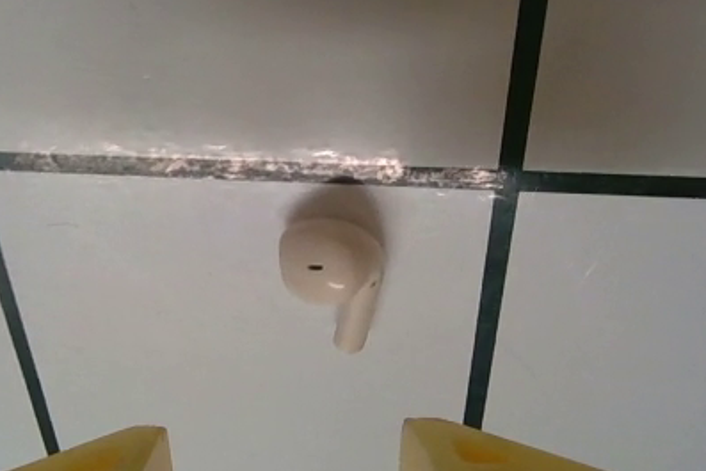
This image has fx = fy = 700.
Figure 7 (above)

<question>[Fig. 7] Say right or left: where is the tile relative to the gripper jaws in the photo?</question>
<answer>left</answer>
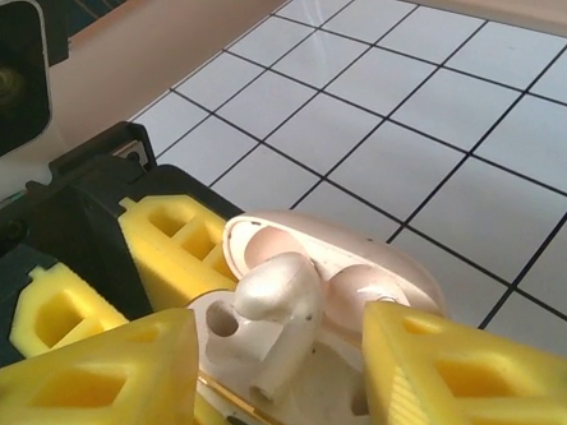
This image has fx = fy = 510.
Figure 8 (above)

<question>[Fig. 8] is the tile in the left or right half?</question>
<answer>right</answer>
